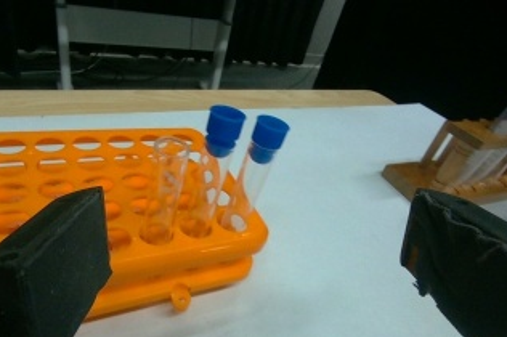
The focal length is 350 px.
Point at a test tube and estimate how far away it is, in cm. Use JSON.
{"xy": [271, 129], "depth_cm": 16.1}
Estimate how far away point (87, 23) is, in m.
1.498
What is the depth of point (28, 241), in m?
0.067
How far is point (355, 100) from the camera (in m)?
0.619
